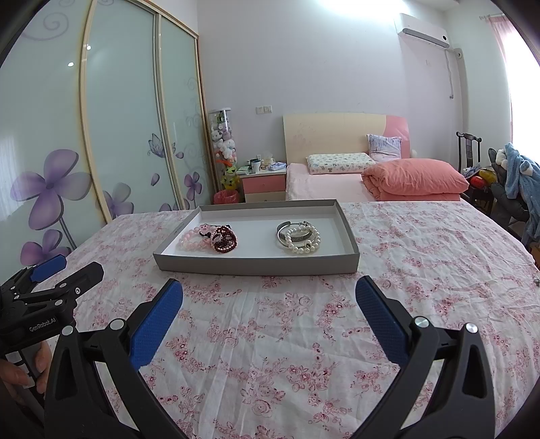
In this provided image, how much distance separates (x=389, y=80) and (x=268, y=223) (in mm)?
2497

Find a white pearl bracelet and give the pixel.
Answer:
[301,241]

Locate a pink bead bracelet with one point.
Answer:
[190,235]

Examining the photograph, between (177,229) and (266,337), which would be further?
(177,229)

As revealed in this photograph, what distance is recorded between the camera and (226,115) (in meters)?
1.99

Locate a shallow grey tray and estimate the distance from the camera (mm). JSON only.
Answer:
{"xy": [256, 265], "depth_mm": 285}

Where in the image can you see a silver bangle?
[284, 230]

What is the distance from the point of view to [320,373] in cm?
15.3

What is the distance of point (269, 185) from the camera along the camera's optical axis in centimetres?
207.6

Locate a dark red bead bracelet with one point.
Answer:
[225,240]

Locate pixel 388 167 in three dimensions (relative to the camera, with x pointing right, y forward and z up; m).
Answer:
(0.759, 1.141, 0.329)

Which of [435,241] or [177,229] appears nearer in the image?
[435,241]

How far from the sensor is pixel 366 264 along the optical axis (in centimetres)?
28.8

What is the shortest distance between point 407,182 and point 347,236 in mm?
985

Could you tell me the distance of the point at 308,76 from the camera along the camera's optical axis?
1.86 m

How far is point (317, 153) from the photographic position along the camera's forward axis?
2.14 m

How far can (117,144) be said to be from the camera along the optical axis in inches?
37.60

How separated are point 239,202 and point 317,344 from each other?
6.886 feet

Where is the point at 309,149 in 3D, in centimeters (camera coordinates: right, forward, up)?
(43.2, 213.6, 74.8)

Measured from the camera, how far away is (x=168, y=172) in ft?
5.02

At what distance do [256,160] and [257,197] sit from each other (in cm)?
40.3

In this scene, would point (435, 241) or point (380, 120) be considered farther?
point (380, 120)
